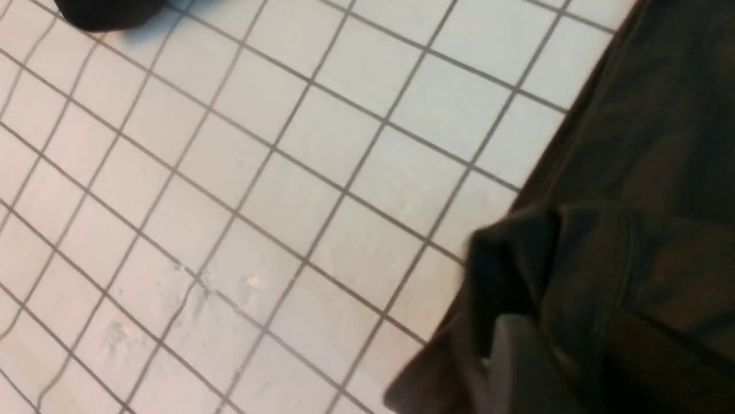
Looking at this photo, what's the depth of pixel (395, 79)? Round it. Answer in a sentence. The camera sees pixel (395, 79) at a depth of 28 cm.
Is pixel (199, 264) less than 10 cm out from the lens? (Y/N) N
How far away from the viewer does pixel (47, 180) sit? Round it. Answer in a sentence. Looking through the camera, pixel (47, 180) is about 35 cm away.
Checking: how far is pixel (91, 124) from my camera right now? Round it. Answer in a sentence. From where the picture was taken, pixel (91, 124) is about 35 cm away.
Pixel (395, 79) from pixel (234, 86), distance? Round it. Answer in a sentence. The real-world distance between pixel (395, 79) and pixel (234, 86) is approximately 10 cm.
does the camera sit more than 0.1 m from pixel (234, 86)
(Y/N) Y
